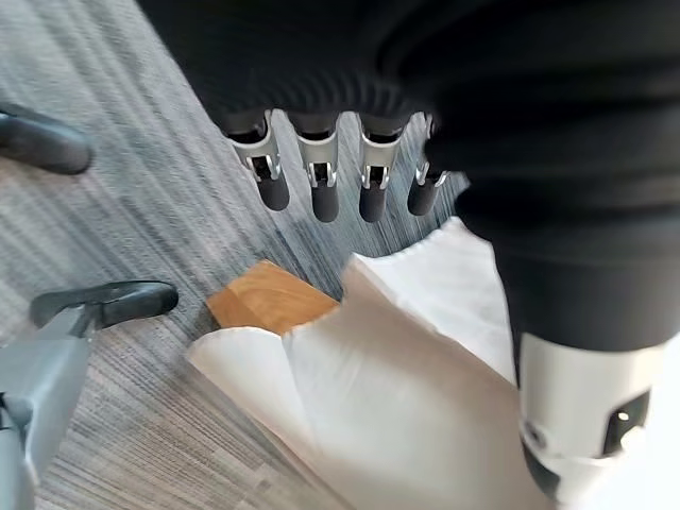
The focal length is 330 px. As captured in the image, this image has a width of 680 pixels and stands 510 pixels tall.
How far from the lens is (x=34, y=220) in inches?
17.86

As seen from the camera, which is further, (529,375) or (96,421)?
(96,421)

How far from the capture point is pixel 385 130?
0.128 meters

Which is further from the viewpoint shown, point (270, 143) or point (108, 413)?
point (108, 413)

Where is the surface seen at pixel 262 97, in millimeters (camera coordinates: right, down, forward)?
(-19, -41, 76)

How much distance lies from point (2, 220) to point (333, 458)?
0.528 metres

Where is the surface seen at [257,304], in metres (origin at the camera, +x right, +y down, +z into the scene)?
(-0.139, 0.047, 0.513)

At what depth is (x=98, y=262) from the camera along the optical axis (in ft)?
1.665

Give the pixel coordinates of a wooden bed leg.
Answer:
(273,299)

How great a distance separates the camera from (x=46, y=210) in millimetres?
457

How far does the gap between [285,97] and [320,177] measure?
0.089 meters

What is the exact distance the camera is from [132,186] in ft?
1.647

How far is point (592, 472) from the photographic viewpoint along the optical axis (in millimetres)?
71

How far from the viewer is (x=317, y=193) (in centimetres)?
17.5

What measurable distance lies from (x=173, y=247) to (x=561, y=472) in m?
0.597

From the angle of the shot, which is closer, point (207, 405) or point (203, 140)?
point (203, 140)

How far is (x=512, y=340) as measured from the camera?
7.5 centimetres

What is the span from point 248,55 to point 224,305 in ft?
1.771
